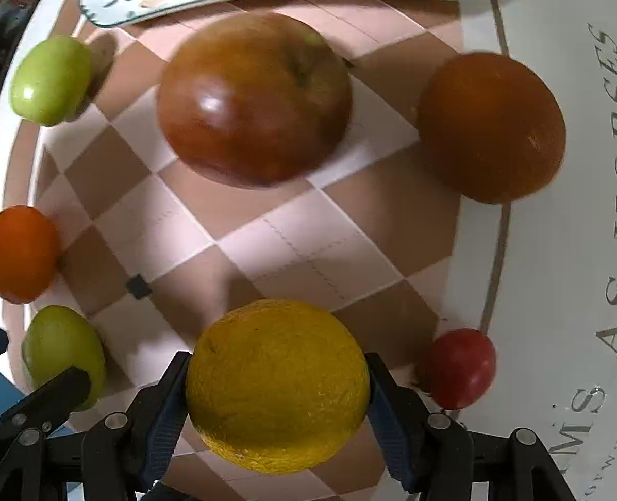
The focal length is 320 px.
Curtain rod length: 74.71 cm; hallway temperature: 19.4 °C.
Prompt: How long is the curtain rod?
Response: 74.71 cm

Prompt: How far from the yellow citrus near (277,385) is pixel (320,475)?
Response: 10.4 centimeters

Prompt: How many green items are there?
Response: Two

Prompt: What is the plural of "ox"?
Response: Oxen

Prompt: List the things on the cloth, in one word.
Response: Fruit

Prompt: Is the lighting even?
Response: No, some areas are shadowed

